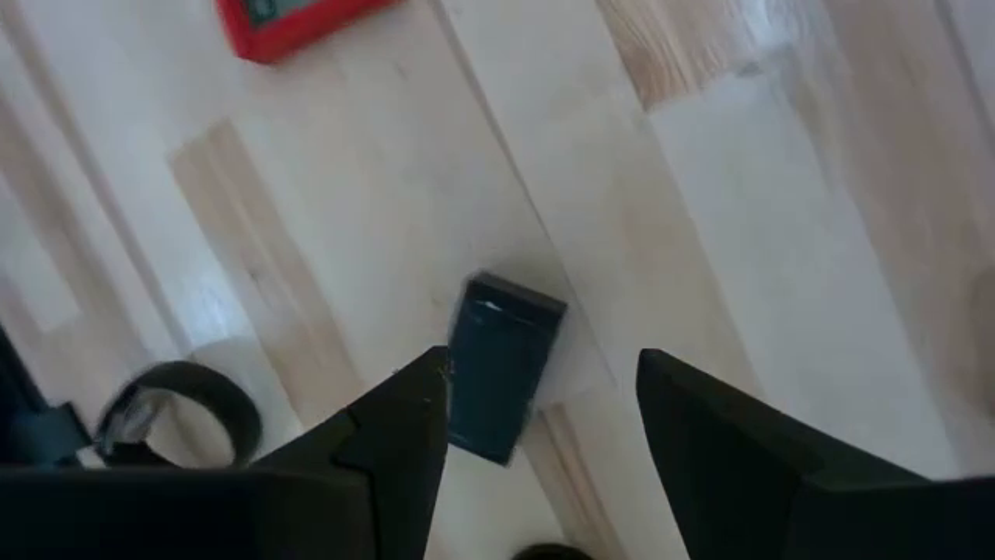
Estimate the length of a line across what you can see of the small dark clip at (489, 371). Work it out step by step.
Physical size ≈ 6.2 cm
Endpoints: (463, 448), (520, 285)
Size in the image = sqrt((520 - 463)^2 + (448 - 285)^2) = 173 px
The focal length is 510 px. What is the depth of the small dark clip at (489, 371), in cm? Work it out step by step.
Depth = focal length * physical size / size in the image = 510 * 6.2 / 173 = 18.3 cm
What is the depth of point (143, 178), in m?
0.212
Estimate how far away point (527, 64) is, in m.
0.163
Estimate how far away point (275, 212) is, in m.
0.199
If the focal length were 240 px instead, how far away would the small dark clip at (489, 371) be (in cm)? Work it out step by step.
Depth = focal length * physical size / size in the image = 240 * 6.2 / 173 = 8.6 cm
